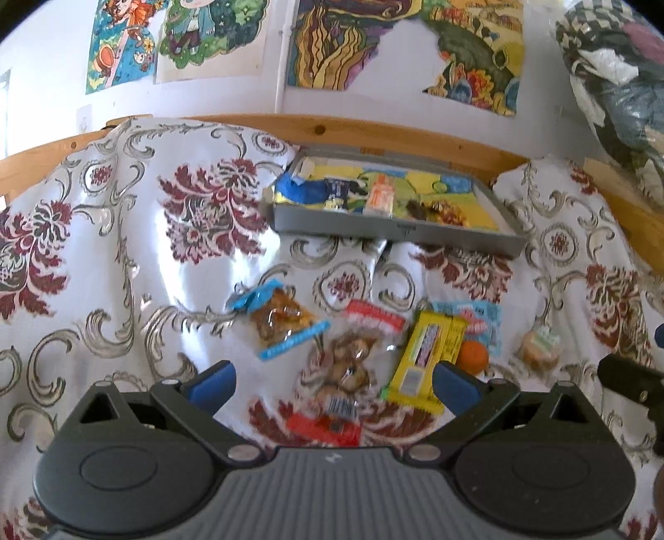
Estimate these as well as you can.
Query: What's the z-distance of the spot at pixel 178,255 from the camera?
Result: Somewhere near 295mm.
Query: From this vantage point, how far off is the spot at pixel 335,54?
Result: The camera is 497mm from the spot at pixel 335,54.
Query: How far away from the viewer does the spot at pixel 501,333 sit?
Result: It's about 314mm away.
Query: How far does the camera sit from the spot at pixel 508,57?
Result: It's 470mm away.
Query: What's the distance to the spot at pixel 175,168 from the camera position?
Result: 348mm or so.
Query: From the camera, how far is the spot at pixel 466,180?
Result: The camera is 552mm from the spot at pixel 466,180.
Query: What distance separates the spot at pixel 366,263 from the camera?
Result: It's 349mm away.
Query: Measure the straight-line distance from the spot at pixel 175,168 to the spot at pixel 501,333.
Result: I get 457mm.
